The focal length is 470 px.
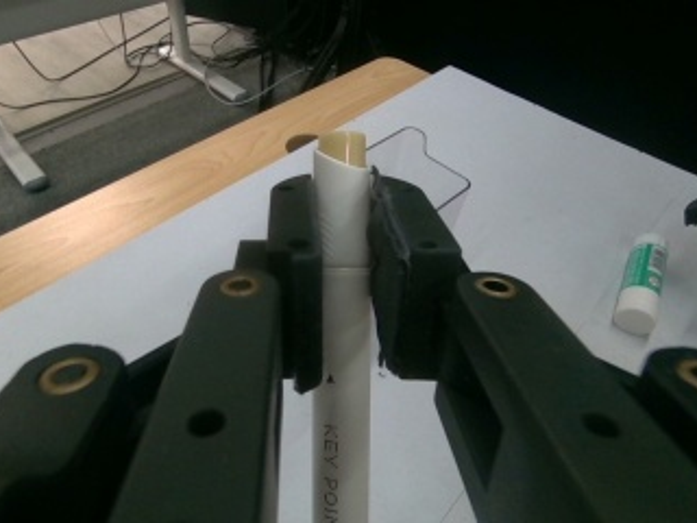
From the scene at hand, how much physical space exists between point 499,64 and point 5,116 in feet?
5.086

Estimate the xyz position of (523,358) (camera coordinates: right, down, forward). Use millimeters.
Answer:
(23, 13, 66)

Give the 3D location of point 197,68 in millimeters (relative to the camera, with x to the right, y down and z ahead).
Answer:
(-568, -721, 1721)

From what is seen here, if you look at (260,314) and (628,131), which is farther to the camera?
(628,131)

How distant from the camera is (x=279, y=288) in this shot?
81mm

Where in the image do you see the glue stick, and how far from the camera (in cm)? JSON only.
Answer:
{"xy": [641, 282], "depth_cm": 37.2}

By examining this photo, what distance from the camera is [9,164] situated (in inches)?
50.04

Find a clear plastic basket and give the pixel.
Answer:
[425,157]

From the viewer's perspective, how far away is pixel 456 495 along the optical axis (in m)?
0.274

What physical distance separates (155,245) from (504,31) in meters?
1.188

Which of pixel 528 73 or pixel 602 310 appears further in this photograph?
pixel 528 73

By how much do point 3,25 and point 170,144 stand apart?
1.819 ft

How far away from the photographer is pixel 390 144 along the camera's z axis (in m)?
0.336

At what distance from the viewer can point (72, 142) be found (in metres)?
1.429

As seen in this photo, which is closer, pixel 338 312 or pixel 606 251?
pixel 338 312

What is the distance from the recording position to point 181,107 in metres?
1.618

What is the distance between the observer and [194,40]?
1941 millimetres

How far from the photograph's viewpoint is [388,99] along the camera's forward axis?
1.978ft

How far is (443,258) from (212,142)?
46.6 centimetres

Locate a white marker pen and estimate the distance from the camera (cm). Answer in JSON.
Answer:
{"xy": [343, 327], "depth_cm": 11.2}
